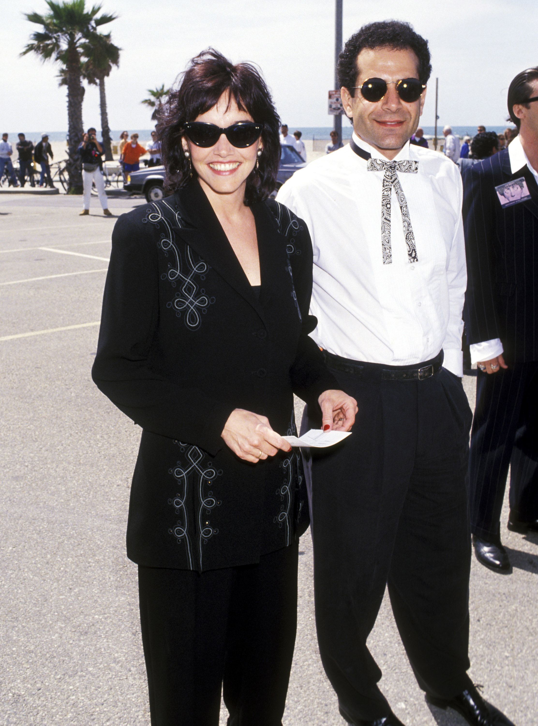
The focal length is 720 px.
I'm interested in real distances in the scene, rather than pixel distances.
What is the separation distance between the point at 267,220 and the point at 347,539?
1012 mm

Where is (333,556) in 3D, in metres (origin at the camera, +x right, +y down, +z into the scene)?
(0.21, 0.62, 2.28)

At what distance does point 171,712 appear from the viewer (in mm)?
1905

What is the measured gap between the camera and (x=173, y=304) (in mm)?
1761

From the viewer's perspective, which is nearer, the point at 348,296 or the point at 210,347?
the point at 210,347

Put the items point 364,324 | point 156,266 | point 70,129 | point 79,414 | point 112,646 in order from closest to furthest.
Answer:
point 156,266, point 364,324, point 112,646, point 79,414, point 70,129

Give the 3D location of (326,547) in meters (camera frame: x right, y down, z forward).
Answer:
(0.18, 0.59, 2.29)

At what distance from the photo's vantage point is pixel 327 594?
2303 mm

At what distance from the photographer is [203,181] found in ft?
6.42

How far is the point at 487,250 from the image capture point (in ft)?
9.64

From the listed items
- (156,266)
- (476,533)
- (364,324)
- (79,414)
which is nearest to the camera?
(156,266)

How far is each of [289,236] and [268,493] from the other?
2.40 ft

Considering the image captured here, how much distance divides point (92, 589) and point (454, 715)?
1598mm

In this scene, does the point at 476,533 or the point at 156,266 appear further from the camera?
the point at 476,533

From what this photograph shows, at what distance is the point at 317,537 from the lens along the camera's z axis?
7.57ft

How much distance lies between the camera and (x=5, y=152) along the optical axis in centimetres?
2750

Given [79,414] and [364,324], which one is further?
[79,414]

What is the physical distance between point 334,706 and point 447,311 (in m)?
1.42

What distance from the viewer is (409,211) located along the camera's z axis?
7.32ft

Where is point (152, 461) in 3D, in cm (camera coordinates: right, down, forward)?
(-30, 26, 186)

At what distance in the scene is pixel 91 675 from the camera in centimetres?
263

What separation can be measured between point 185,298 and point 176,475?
18.0 inches

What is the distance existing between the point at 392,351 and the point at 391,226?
0.38 metres
